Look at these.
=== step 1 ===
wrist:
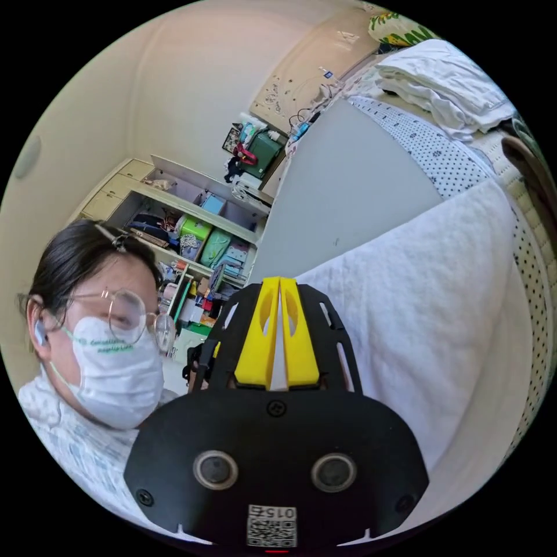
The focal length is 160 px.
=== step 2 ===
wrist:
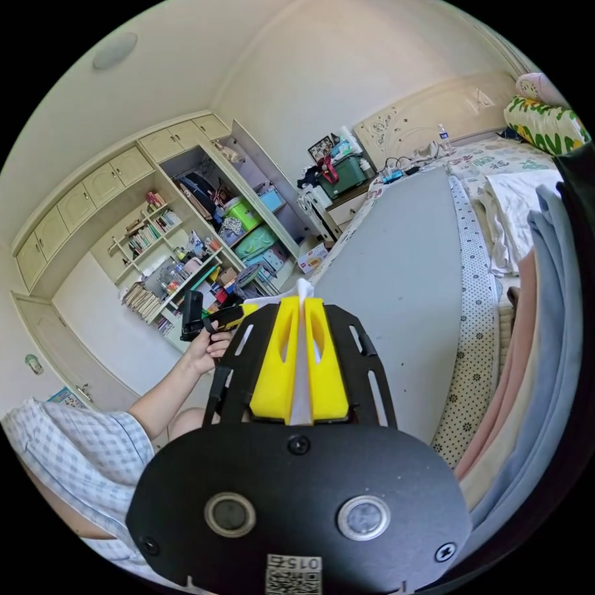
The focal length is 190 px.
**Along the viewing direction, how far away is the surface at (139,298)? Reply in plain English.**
Looking through the camera, the surface at (139,298) is about 2.06 m away.

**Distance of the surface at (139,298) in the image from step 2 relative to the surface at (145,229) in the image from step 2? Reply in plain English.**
The surface at (139,298) in the image from step 2 lies at a distance from the surface at (145,229) in the image from step 2 of about 1.43 m.

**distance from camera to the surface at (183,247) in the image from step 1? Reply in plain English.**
The camera sees the surface at (183,247) in the image from step 1 at a depth of 2.69 m.

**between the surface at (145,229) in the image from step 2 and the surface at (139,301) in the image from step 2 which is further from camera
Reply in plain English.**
Looking at the surface at (145,229) in the image from step 2 and the surface at (139,301) in the image from step 2, the one further back is the surface at (145,229) in the image from step 2.

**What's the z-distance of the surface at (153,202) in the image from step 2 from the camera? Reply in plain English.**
From where the picture was taken, the surface at (153,202) in the image from step 2 is about 2.64 m away.

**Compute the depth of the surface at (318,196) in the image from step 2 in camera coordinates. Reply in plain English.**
The picture puts the surface at (318,196) in the image from step 2 at a depth of 2.52 m.

